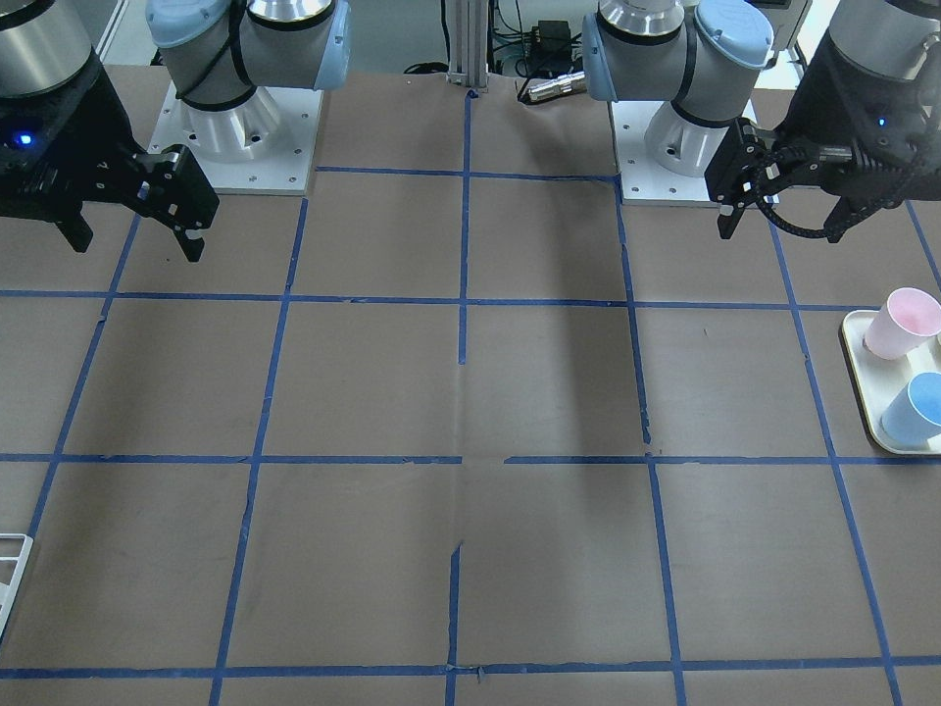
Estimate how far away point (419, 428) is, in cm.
86.9
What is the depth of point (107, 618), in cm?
74.5
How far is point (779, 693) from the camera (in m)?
0.738
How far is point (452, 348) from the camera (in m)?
0.936
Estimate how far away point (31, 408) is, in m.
0.857
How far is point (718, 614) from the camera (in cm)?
77.6
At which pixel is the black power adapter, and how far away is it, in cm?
(554, 33), 225.9 cm
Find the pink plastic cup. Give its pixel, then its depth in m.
(908, 316), 0.938 m
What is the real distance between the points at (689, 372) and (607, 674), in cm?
40.3
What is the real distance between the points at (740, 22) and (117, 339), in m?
0.946
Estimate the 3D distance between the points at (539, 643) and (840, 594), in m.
0.356
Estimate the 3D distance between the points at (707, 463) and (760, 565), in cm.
13.4
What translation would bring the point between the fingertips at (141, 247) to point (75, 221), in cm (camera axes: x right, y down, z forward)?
-4.2, -1.8, -1.9
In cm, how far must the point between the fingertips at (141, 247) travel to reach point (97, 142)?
13.5
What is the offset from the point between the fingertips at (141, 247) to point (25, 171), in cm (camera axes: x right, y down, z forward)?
3.1, -1.4, -17.6
